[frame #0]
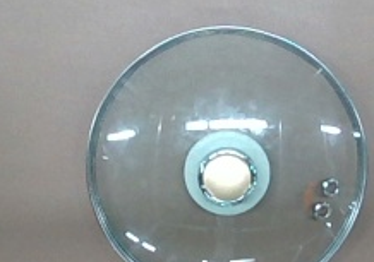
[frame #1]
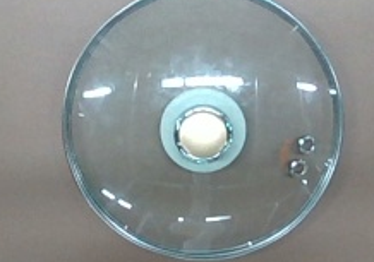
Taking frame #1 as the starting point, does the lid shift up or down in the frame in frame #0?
Down.
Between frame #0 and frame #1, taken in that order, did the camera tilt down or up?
Down.
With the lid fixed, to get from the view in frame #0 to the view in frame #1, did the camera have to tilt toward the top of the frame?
No.
